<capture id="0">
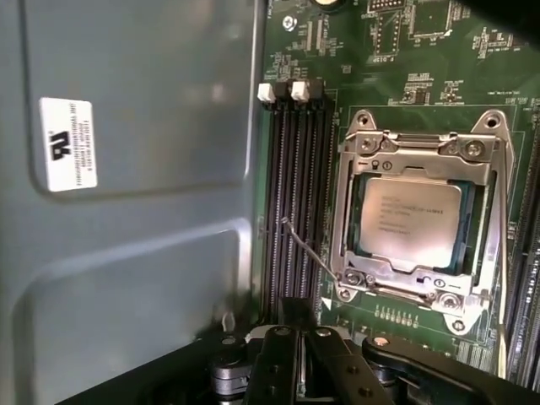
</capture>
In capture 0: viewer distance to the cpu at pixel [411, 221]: 155 mm
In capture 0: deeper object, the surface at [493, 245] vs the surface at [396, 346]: The surface at [493, 245]
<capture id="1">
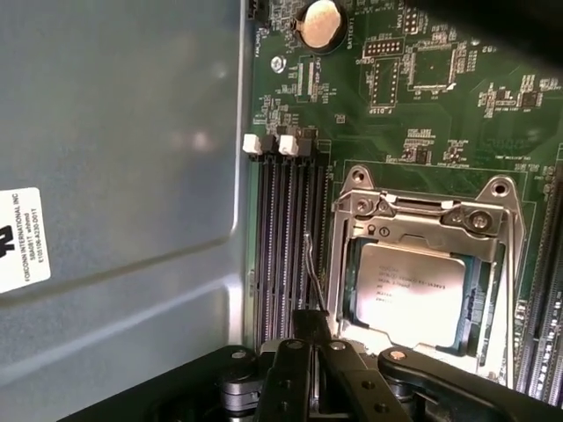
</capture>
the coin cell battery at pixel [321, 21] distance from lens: 152 mm
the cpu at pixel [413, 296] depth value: 146 mm
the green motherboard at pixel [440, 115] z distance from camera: 138 mm
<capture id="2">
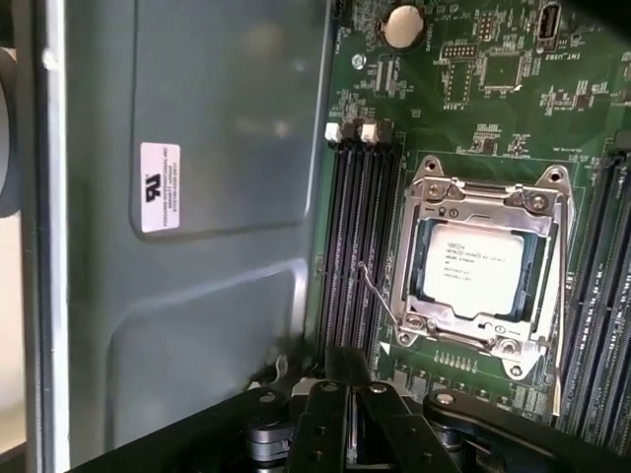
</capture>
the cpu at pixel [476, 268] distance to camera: 185 mm
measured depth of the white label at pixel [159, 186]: 134 mm
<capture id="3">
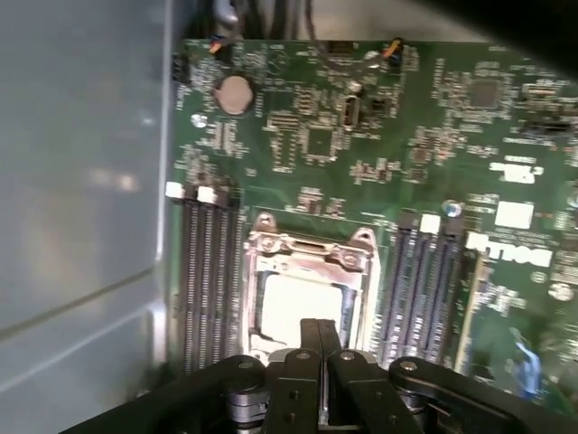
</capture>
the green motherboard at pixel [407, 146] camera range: 174 mm
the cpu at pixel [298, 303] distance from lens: 196 mm
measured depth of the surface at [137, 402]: 88 mm
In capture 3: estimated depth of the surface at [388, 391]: 90 mm
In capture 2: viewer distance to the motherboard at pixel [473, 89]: 185 mm
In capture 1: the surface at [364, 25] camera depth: 148 mm
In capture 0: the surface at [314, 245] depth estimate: 190 mm
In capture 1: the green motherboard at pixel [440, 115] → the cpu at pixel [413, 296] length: 75 mm
